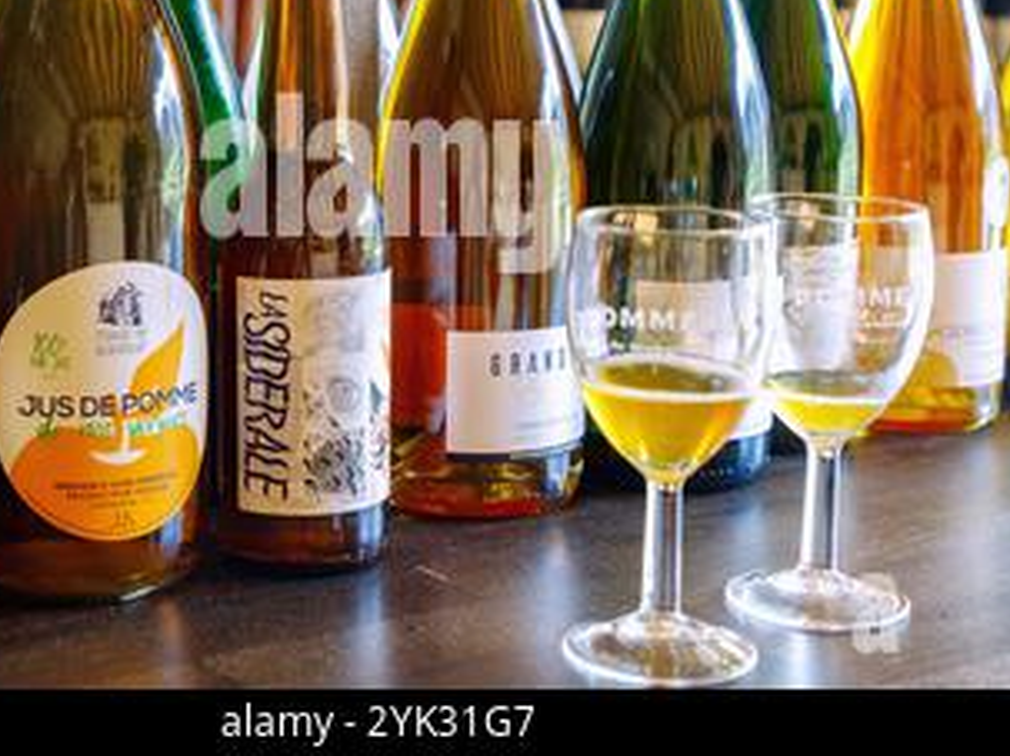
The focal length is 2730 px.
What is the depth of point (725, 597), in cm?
93.9
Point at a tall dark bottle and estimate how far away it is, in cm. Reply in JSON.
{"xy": [308, 291], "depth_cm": 93.4}
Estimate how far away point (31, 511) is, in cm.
90.9
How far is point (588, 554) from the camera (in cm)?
98.4
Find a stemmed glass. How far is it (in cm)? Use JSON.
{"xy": [668, 404], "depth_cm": 86.8}
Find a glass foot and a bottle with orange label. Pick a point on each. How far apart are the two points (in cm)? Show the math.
Glass foot: at (658, 651), depth ~ 87.8 cm
Bottle with orange label: at (78, 238), depth ~ 90.6 cm
Difference in the image plane ~ 23.1 cm
Depth difference = 90.6 - 87.8 = 2.8 cm
Total distance = sqrt(difference in the image plane**2 + depth difference**2) = sqrt(23.1**2 + 2.8**2) = 23.3 cm
